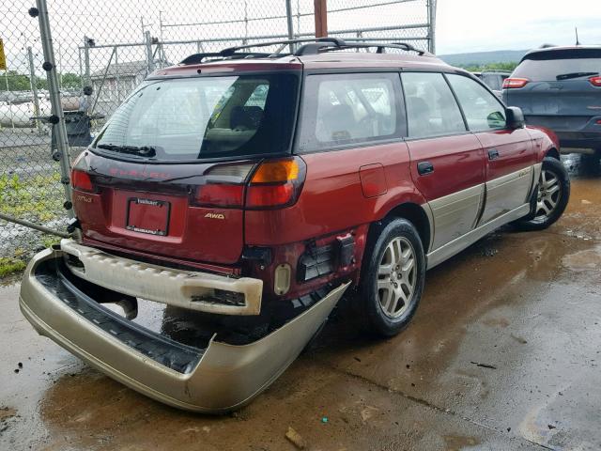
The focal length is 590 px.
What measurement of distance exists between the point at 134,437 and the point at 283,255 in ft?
3.66

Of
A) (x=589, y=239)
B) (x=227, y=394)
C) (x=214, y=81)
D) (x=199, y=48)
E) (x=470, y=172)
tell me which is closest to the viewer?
(x=227, y=394)

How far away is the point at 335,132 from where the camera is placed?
3297 mm

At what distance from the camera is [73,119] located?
6816 millimetres

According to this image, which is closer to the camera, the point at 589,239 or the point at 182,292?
the point at 182,292

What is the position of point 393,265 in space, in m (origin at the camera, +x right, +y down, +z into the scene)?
(0.59, 0.25, 3.70)

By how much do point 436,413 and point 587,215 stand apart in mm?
4592

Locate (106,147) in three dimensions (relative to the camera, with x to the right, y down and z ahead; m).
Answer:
(-1.14, -0.46, 3.46)

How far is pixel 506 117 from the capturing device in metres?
5.14

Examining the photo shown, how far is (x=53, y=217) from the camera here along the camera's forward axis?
260 inches

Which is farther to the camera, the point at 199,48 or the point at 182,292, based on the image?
the point at 199,48

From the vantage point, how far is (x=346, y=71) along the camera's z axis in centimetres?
352

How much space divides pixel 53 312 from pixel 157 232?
2.42 feet

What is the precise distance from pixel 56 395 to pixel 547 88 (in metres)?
7.31

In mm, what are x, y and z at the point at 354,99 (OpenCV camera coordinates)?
(325, -759, 3533)

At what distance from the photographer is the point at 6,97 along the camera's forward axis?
719 centimetres

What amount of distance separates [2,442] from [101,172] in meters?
1.45

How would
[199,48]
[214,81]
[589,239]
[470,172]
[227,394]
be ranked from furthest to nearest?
[199,48], [589,239], [470,172], [214,81], [227,394]

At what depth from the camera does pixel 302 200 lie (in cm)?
292

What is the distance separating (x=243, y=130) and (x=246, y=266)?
713mm

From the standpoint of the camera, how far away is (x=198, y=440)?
2764mm

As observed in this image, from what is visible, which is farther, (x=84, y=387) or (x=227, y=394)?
(x=84, y=387)

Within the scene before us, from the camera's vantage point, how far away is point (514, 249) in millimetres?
5531
